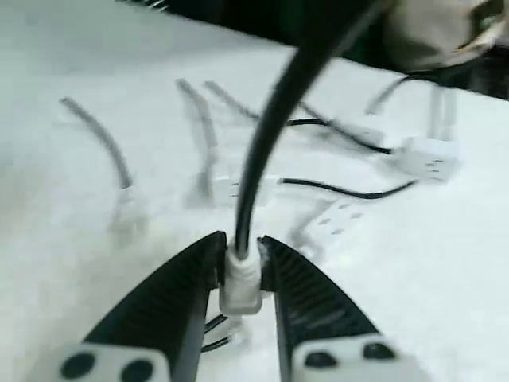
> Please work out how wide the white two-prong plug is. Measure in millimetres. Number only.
12
